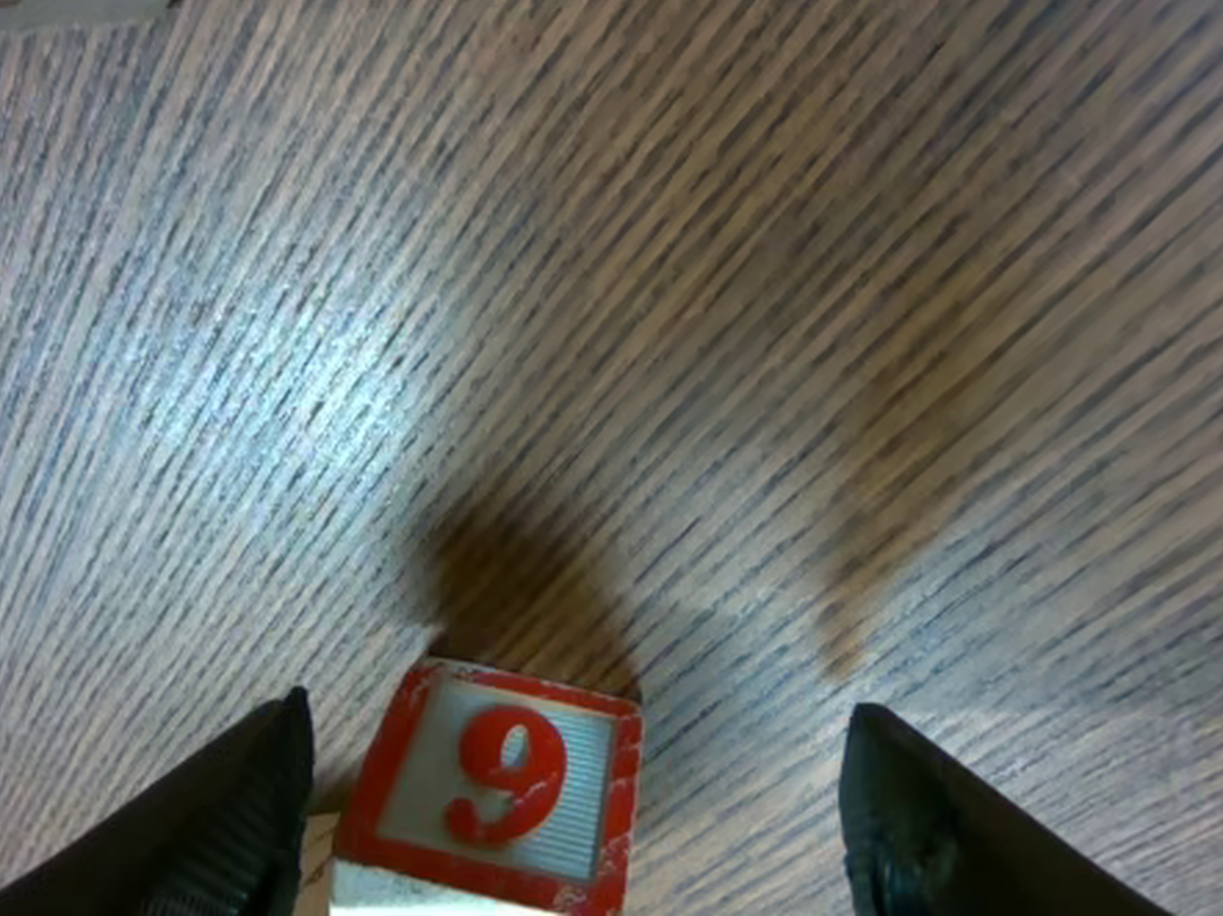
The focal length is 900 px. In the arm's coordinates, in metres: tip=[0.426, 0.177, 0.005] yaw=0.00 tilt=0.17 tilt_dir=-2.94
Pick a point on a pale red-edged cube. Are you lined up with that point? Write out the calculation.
Pale red-edged cube: at (488, 817)
Spot straight below the gripper: (579, 715)
Error right in the image ≈ -0.007 m
Error up in the image ≈ -0.004 m
Image right, in the arm's axes = (cos(yaw), sin(yaw)) = (cos(0.00), sin(0.00)) = (1.000, 0.000)
Image up, in the arm's axes = (-sin(yaw), cos(yaw)) = (0.000, 1.000)
Move = error right × image right + error up × image up = -0.007 × (1.000, 0.000) + (-0.004) × (0.000, 1.000) = (-0.007, -0.004) m
Target = tip + move = (0.426, 0.177) + (-0.007, -0.004) = (0.419, 0.173) m
Distance to move = √((-0.007)² + (-0.004)²) = 0.008 m
Lined up (within 0.02 m)? 0.008 < 0.02, so yes
